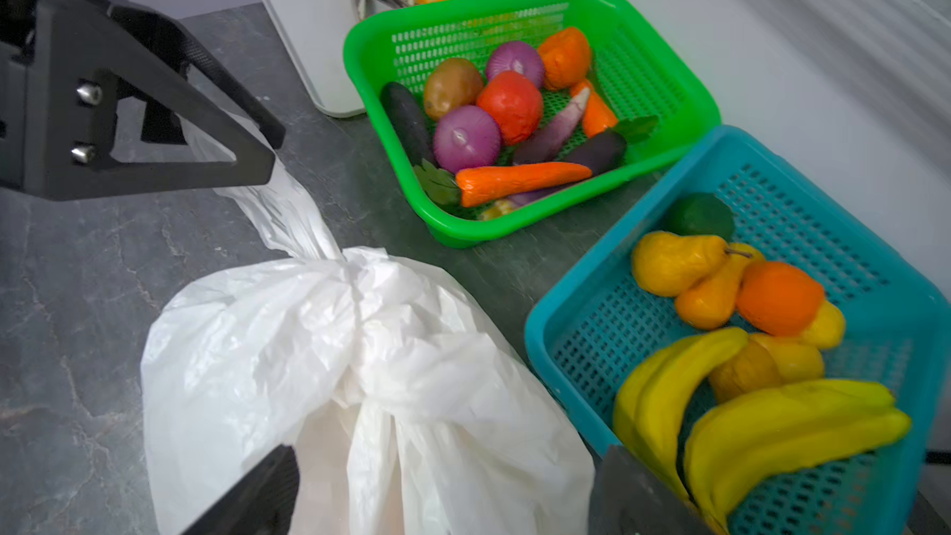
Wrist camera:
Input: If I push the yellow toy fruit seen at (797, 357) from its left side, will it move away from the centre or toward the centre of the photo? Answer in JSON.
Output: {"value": "away from the centre"}
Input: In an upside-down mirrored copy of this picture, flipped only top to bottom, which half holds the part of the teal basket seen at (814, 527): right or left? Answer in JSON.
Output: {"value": "right"}
